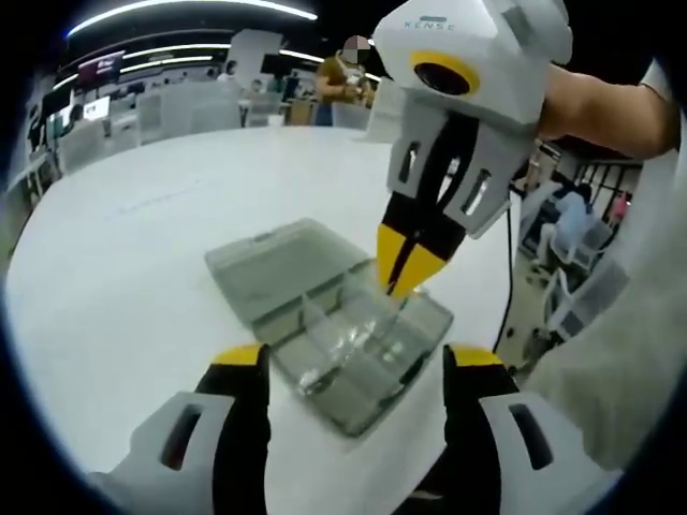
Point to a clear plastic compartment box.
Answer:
(322, 322)

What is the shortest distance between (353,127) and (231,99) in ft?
2.821

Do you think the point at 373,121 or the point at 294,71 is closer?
the point at 373,121

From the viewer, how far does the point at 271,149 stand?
658 mm

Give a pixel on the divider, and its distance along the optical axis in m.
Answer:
[389,313], 0.262 m

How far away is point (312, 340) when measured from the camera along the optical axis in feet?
0.695

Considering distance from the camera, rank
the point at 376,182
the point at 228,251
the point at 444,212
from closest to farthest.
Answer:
the point at 444,212
the point at 228,251
the point at 376,182

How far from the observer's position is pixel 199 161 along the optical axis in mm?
494

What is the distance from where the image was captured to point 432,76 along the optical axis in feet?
0.217

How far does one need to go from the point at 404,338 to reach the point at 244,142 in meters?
0.806

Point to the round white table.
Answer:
(129, 247)

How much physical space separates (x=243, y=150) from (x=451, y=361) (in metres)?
0.747

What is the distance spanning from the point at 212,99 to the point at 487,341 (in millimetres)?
1398

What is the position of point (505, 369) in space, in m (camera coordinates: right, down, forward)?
(0.067, 0.053, 0.074)

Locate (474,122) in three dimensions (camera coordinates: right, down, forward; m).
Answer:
(0.068, -0.071, 0.100)

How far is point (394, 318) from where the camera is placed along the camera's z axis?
25.8cm

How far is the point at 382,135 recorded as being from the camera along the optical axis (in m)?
1.157

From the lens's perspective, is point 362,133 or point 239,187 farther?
point 362,133

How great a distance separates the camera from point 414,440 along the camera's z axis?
0.146 m

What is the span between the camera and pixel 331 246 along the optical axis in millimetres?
304
